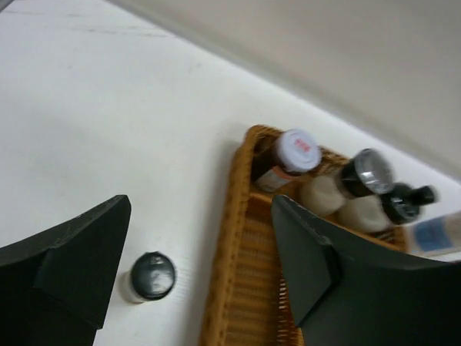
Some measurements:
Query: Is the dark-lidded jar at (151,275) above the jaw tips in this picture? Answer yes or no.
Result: No.
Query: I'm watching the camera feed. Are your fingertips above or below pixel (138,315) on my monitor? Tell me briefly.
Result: The fingertips appear above pixel (138,315) in the photo.
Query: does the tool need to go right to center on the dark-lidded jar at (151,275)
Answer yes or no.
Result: no
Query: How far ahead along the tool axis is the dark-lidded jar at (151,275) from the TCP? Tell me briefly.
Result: To be level with the dark-lidded jar at (151,275), the gripper must still advance 1.3 centimeters.
